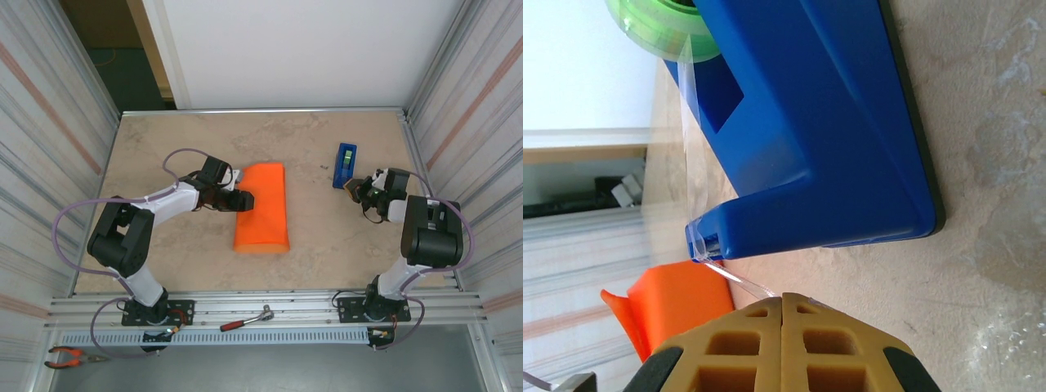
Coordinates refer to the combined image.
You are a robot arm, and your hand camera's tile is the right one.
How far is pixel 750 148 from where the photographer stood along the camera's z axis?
0.326ft

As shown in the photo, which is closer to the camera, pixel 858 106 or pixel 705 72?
pixel 858 106

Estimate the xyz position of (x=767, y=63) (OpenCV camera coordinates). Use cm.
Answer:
(-0.4, -3.4, 8.2)

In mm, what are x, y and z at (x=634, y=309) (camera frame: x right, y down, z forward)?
(-128, 100, 276)

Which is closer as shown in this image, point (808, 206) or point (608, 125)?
point (808, 206)

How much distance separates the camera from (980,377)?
95mm

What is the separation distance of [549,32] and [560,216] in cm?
57.7

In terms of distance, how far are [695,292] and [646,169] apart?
49.9 cm

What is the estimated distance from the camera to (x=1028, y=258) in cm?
8.0

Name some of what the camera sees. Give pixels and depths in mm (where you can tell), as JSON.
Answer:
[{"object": "clear tape strip", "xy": [739, 280]}, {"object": "green tape roll", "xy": [662, 25], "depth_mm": 94}]

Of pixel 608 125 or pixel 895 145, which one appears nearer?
pixel 895 145

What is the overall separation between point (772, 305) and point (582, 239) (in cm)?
93.6

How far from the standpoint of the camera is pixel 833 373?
2.35 inches

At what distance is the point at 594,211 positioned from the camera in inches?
35.06

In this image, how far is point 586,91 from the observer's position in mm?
540

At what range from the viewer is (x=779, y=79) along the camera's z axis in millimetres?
83

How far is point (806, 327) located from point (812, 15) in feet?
0.268

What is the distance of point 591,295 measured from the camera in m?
0.810
